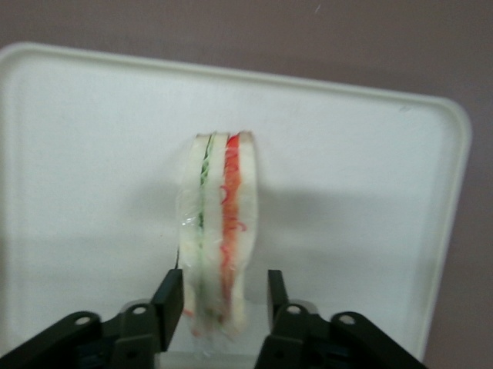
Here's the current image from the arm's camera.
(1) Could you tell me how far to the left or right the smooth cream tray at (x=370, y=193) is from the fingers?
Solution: Just about 0.117 metres to the right.
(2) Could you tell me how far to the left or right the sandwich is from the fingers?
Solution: Just about 0.008 metres to the left.
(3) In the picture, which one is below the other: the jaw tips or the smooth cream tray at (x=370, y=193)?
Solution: In the picture, the jaw tips are below the smooth cream tray at (x=370, y=193).
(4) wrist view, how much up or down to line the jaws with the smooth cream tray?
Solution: 0.032 metres up relative to the gripper axis.
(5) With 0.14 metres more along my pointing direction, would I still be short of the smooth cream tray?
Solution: No
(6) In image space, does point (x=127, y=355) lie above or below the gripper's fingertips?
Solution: In the image, point (x=127, y=355) is below the gripper's fingertips.
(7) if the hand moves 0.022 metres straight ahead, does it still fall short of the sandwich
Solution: Yes
